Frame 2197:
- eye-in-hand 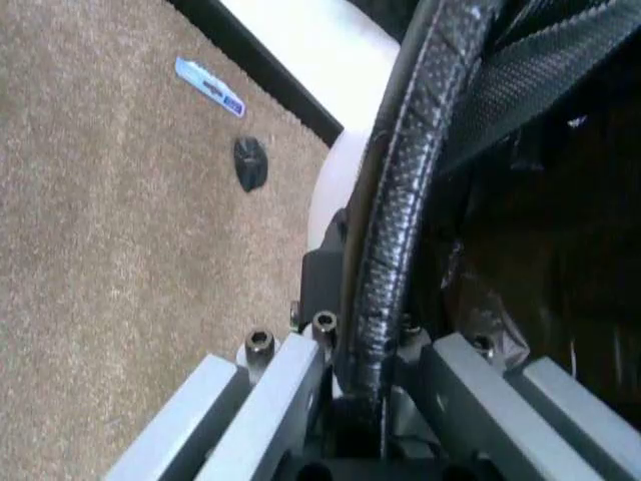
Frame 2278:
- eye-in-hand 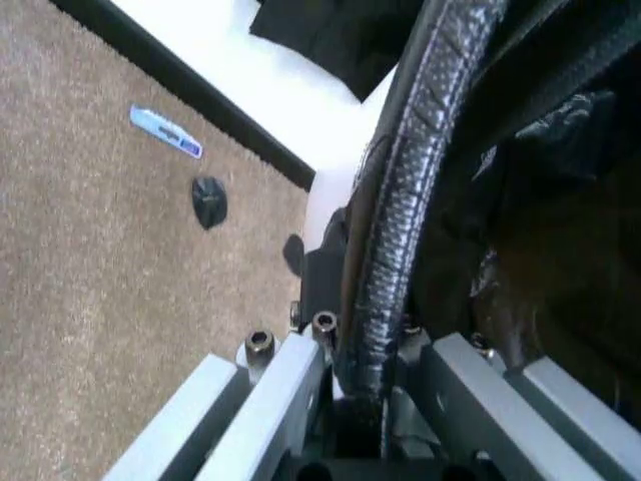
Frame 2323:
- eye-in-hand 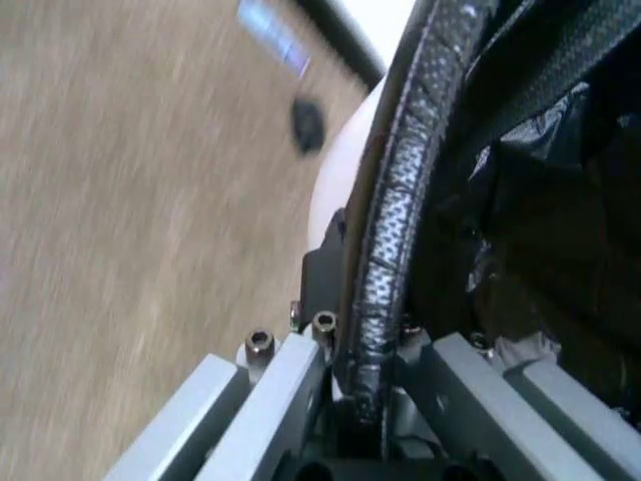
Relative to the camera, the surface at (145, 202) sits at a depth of 332 millimetres.
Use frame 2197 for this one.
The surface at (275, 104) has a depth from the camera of 543 millimetres.
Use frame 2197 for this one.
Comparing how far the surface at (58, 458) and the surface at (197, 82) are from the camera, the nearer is the surface at (58, 458).
